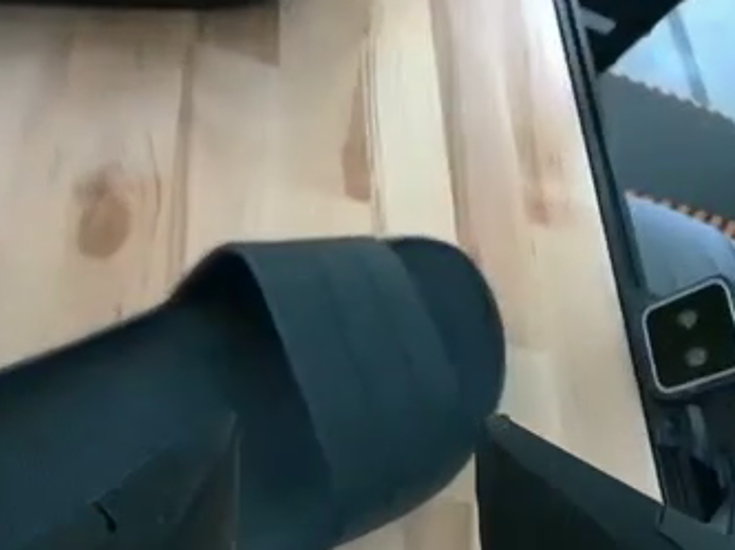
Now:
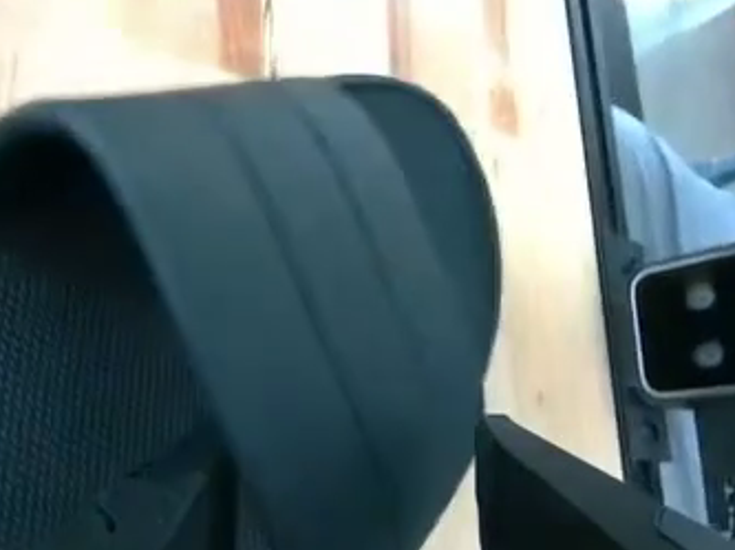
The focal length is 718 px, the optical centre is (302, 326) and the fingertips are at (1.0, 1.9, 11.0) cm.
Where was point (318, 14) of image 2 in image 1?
[404, 163]
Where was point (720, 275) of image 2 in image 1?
[699, 303]
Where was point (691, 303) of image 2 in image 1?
[682, 325]
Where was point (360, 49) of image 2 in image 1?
[431, 181]
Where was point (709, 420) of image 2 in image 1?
[712, 411]
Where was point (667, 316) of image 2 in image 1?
[668, 335]
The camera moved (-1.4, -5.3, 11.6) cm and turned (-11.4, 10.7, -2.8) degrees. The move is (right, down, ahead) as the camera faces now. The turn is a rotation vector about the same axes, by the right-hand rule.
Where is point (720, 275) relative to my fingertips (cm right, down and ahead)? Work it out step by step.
Same point in image 1: (699, 303)
Lens distortion: small
Corrected for the turn = (699, 303) rotated by (11.4, -10.7, 2.8) degrees = (549, 180)
Shift in x = 549 - 720 = -171 px
Pixels from centre = 549 - 302 = 247 px
Depth = (focal length * move right - pixels from centre * move ahead) / shift = (718 * (-1.4) - 247 * 11.6) / (-171) = (-1005.2 - 2865.2) / (-171) = -3870.4 / (-171) = 22.6 cm
Right of the camera ~ 13.3 cm
Down from the camera ~ -1.7 cm
Offset = (right, down, depth) - fingertips = (13.3, -1.7, 22.6) - (1.0, 1.9, 11.0) = (12.3, -3.6, 11.6) cm
Would closing now pinch that exact spot? no
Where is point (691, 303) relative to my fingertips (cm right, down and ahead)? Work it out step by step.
Same point in image 1: (682, 325)
Lens distortion: small
Corrected for the turn = (682, 325) rotated by (11.4, -10.7, 2.8) degrees = (532, 200)
Shift in x = 532 - 691 = -159 px
Pixels from centre = 532 - 302 = 230 px
Depth = (focal length * move right - pixels from centre * move ahead) / shift = (718 * (-1.4) - 230 * 11.6) / (-159) = (-1005.2 - 2668) / (-159) = -3673.2 / (-159) = 23.1 cm
Right of the camera = (x - centre x) * depth / focal length = (691 - 302) * 23.1 / 718 = 12.5 cm
Down from the camera = (y - centre y) * depth / focal length = (303 - 326) * 23.1 / 718 = -0.7 cm
Offset = (right, down, depth) - fingertips = (12.5, -0.7, 23.1) - (1.0, 1.9, 11.0) = (11.5, -2.6, 12.1) cm
Would closing now pinch that exact spot? no
